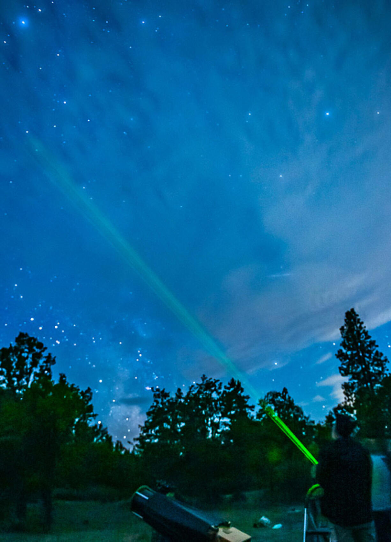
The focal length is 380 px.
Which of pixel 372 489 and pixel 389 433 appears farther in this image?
pixel 389 433

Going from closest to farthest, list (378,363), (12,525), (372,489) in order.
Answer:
1. (372,489)
2. (12,525)
3. (378,363)

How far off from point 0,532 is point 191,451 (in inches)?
670

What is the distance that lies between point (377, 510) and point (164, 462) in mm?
35505

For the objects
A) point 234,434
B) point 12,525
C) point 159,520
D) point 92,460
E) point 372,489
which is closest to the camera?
point 159,520

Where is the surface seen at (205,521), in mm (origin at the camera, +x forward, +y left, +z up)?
(3098, -80, -2062)

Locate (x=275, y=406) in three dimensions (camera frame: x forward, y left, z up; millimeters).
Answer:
(56562, -12002, -20363)

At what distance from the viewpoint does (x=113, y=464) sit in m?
35.9

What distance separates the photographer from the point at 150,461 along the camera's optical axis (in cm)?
3703

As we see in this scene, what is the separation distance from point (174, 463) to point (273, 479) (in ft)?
30.9

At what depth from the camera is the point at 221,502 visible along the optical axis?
34750mm

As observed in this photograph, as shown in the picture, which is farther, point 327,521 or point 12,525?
point 12,525

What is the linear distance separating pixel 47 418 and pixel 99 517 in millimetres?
12730

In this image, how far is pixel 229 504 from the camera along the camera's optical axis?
113ft

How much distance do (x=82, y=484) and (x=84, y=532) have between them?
5672 millimetres

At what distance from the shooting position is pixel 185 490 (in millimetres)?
34875

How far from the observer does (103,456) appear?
33.4 metres

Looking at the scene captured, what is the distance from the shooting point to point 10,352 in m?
33.5

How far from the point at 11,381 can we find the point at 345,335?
1487 inches

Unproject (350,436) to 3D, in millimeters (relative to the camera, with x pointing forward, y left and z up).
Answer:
(4141, -1706, -1817)

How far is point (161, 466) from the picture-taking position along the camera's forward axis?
36312 millimetres

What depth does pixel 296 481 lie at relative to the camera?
34969 mm
